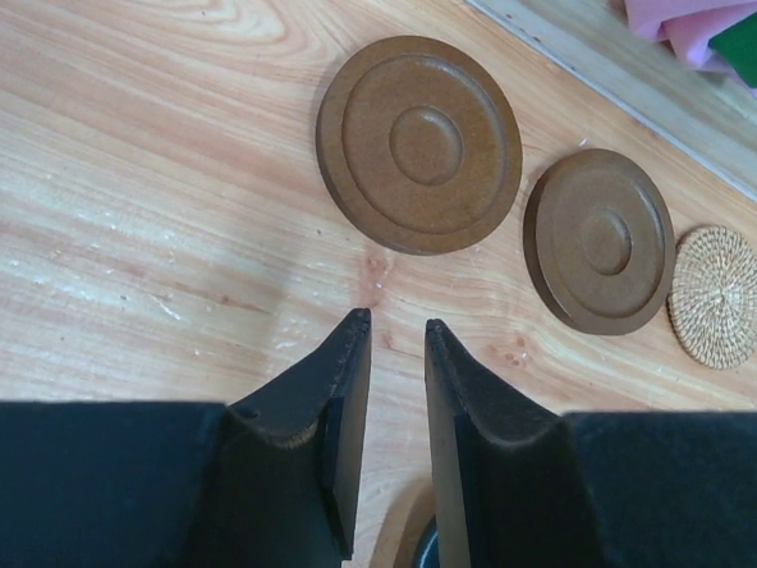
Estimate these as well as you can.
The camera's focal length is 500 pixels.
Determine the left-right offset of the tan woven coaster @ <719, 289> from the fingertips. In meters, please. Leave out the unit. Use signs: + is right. +0.213
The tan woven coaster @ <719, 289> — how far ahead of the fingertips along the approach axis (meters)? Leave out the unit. 0.124
